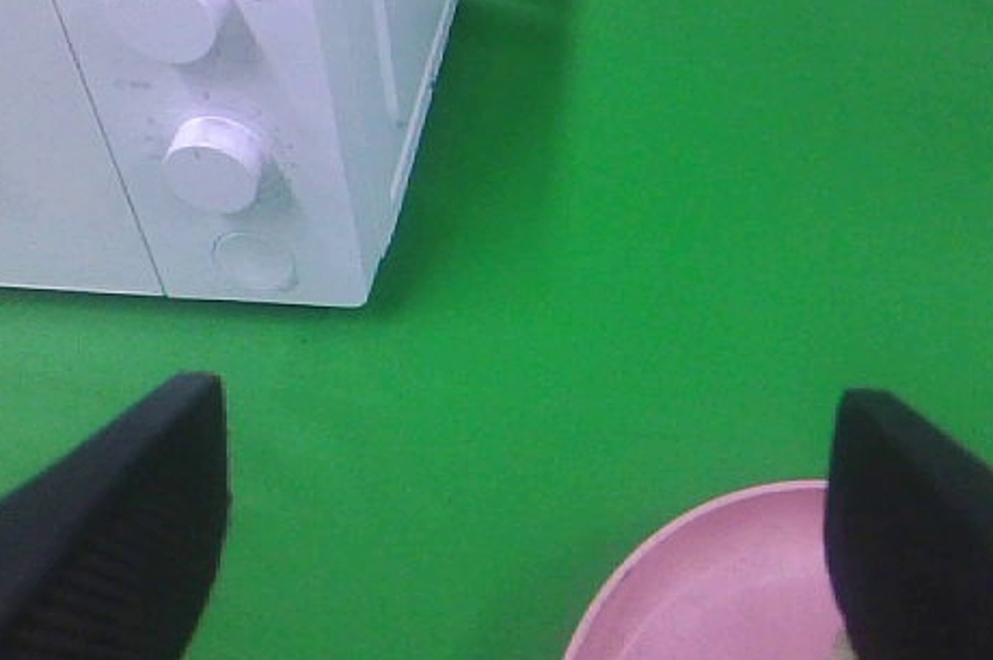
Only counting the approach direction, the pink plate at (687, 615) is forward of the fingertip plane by 195 mm.
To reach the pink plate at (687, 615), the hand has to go right.
